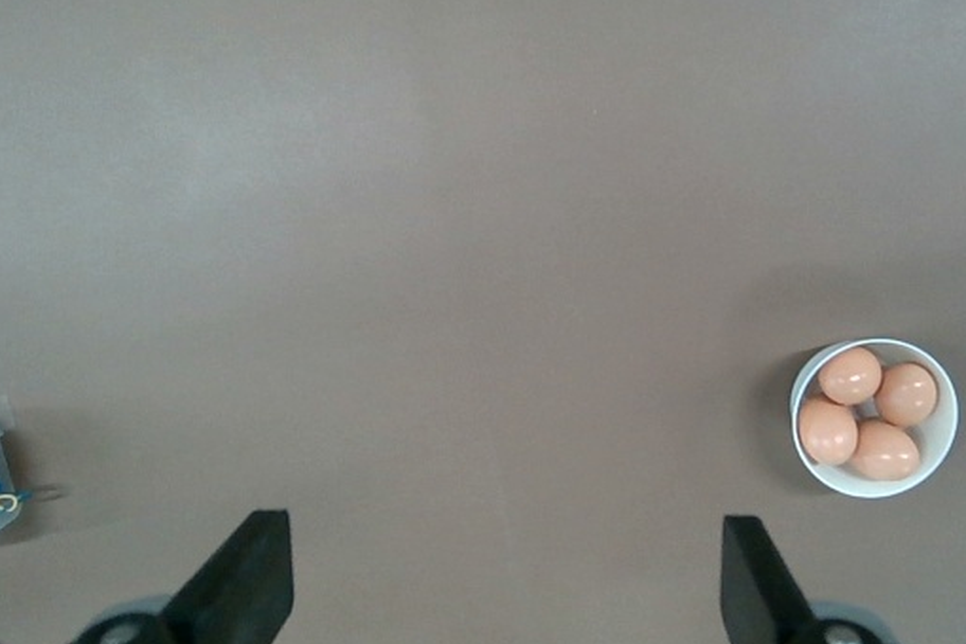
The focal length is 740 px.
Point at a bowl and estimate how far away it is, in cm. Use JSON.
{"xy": [932, 432], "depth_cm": 53.0}
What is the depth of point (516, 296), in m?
0.562
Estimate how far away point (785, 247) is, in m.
0.552
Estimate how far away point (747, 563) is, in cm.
12.6
